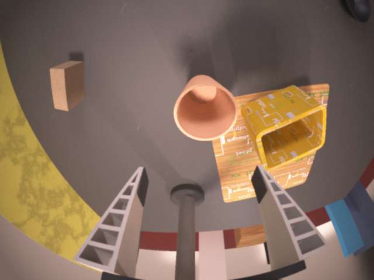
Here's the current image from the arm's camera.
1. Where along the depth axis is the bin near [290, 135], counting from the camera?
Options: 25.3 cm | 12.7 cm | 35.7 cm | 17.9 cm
25.3 cm
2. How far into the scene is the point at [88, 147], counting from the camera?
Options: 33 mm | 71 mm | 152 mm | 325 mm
325 mm
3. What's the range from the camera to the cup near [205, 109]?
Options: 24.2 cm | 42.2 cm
24.2 cm
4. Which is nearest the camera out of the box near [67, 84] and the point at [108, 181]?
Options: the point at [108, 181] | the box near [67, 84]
the box near [67, 84]
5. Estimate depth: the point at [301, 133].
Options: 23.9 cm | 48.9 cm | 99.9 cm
23.9 cm
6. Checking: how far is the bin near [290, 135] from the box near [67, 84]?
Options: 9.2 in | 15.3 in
15.3 in
